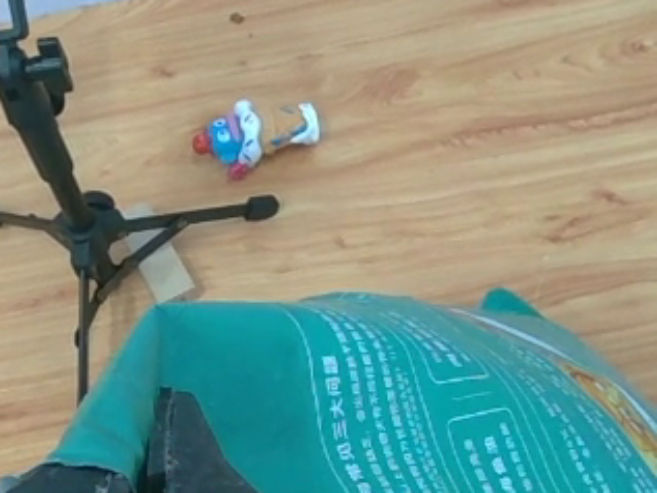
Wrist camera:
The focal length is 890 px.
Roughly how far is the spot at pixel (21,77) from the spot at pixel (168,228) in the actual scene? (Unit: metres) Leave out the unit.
0.165
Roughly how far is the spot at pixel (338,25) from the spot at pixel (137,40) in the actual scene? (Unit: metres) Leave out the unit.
0.148
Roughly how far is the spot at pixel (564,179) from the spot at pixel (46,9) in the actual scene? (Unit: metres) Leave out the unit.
0.405
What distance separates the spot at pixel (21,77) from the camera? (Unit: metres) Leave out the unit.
0.382
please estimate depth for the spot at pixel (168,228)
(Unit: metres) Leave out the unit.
0.528
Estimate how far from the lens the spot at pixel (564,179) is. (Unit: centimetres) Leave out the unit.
57.2
